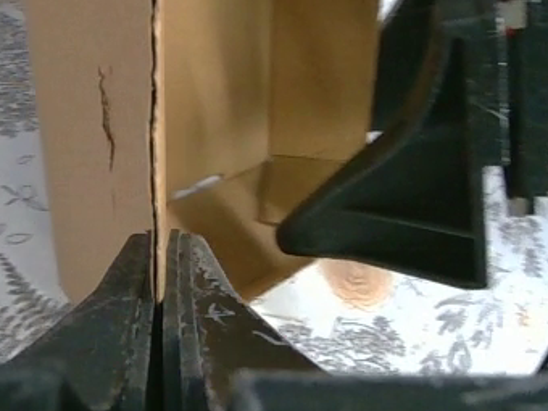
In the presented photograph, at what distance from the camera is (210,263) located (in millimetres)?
120

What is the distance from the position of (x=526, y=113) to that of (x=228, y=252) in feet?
0.45

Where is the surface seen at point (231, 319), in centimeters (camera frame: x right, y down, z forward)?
(-0.6, 1.5, 9.4)

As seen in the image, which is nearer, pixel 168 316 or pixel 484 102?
pixel 168 316

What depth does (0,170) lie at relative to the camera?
281 mm

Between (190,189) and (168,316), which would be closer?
(168,316)

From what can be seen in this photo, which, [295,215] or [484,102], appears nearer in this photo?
[484,102]

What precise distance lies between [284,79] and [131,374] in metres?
0.26

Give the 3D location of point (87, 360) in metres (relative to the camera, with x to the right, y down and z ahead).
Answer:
(-0.021, 0.018, 0.078)

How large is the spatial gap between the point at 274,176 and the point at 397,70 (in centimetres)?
7.6

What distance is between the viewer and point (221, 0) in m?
0.29

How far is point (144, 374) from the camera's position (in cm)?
7.6

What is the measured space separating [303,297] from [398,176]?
0.11 meters

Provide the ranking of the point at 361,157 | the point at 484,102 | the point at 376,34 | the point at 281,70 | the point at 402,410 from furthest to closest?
the point at 281,70 → the point at 376,34 → the point at 361,157 → the point at 484,102 → the point at 402,410

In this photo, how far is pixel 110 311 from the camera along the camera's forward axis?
3.69 inches

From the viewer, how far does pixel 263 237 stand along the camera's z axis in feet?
1.07

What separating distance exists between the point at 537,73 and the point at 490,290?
0.646 ft

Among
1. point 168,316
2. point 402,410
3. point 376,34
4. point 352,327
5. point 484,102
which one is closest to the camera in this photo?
point 402,410

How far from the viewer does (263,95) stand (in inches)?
12.97

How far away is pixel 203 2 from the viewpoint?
0.28 m

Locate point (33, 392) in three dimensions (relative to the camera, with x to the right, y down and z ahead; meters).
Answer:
(-0.011, 0.009, 0.032)

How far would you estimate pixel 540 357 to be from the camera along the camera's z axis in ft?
1.33
